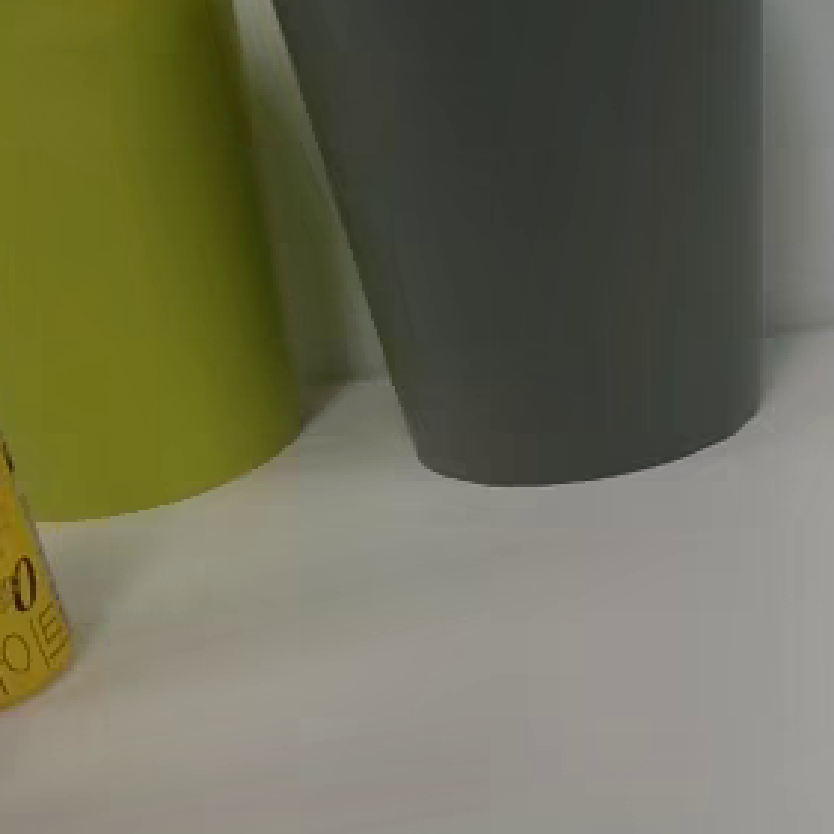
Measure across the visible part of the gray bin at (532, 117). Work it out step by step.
Actual span ≈ 16.5 cm
Edges: (338, 203), (759, 98)
Span in pixels = √((759 − 338)² + (203 − 98)²) = 434 px
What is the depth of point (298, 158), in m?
0.603
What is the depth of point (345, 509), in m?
0.486
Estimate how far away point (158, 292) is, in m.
0.502
